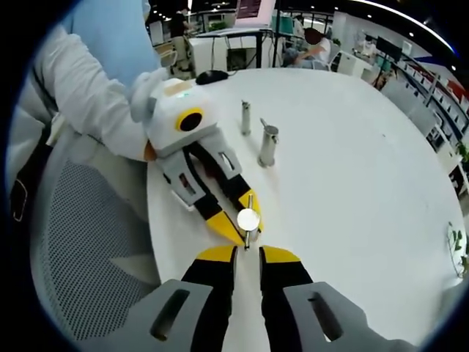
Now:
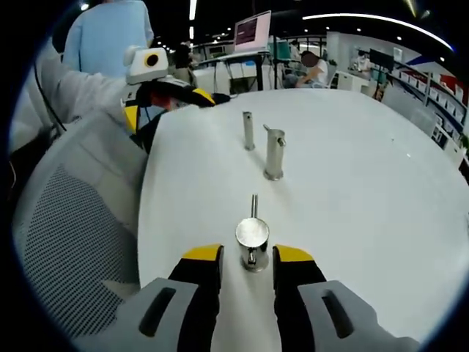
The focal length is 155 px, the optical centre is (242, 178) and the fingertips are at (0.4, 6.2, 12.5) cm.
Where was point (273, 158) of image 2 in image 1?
[267, 148]
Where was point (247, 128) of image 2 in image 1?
[245, 117]
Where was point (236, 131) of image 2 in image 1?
[234, 115]
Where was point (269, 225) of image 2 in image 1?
[261, 213]
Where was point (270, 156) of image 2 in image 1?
[264, 146]
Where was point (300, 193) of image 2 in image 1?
[288, 181]
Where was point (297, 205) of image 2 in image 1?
[285, 193]
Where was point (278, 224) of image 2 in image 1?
[268, 209]
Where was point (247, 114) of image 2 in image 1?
[246, 104]
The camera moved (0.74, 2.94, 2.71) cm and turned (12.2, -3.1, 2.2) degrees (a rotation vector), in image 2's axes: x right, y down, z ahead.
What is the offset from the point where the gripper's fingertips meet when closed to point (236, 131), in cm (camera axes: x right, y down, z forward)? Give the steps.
In image 1: (234, 115)
Lens distortion: too large to triangulate
Depth by eye ≈ 30.9 cm
Right of the camera ≈ -1.2 cm
Down from the camera ≈ -9.7 cm
Offset = (right, down, depth) - fingertips = (-1.2, -9.7, 30.9) - (0.4, 6.2, 12.5) = (-1.6, -15.9, 18.4) cm
Is that point where the fingertips would close? no
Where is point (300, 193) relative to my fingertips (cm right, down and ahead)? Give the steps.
In image 1: (288, 181)
Lens distortion: small
Corrected for the turn = (288, 181) rotated by (-12.2, 3.1, -2.2) degrees = (299, 213)
Parallax in y = 213 - 193 = 20 px
Pixels from centre = 213 - 178 = 35 px
Depth = (focal length · move down - pixels from centre · move ahead) / parallax = (155 · 2.94 - 35 · 2.71) / 20 = (455.7 - 94.85) / 20 = 360.85 / 20 = 18.0 cm
Right of the camera ≈ 7.2 cm
Down from the camera ≈ 1.8 cm
Offset = (right, down, depth) - fingertips = (7.2, 1.8, 18.0) - (0.4, 6.2, 12.5) = (6.8, -4.4, 5.5) cm
Is that point where the fingertips would close? no
